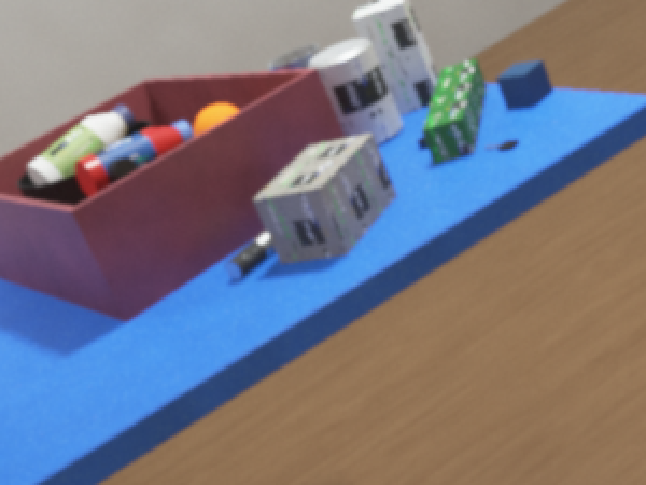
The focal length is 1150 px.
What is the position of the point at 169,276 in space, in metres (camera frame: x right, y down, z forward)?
(-0.147, 0.032, 1.101)

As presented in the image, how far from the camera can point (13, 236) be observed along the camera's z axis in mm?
1230

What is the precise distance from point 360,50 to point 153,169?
0.285 m

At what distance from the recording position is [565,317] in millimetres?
2714

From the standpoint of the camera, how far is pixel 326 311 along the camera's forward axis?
3.115 feet

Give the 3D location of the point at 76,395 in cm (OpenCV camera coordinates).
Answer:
(-20.7, 12.8, 97.7)

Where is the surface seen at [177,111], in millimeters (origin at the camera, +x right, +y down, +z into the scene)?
(-186, -168, 1464)

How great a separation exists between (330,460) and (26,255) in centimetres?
145.3

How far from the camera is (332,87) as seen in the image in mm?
1239

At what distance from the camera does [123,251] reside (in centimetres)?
107.2

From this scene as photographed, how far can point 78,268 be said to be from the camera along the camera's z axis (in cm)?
111.1

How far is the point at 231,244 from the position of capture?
1.136 m

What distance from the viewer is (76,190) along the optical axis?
4.184 feet

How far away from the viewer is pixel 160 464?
9.361 feet

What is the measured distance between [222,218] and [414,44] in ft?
1.089
